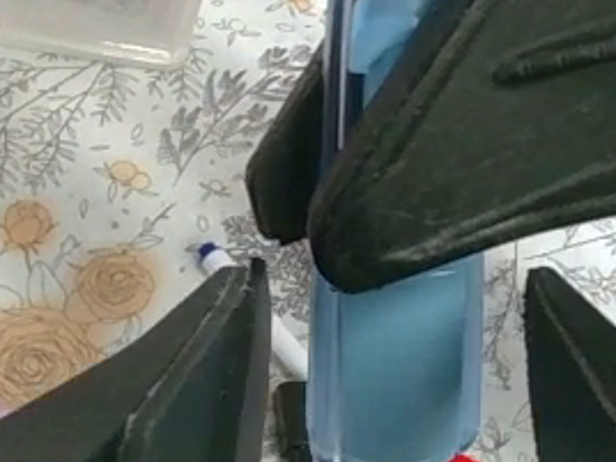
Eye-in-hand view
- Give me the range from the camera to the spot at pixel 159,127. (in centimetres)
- around 41.6 cm
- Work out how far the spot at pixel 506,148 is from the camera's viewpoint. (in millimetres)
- around 132 mm
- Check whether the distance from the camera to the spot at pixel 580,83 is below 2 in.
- no
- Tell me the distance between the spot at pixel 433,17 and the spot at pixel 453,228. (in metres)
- around 0.029 m
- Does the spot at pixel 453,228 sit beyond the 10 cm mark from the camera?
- yes
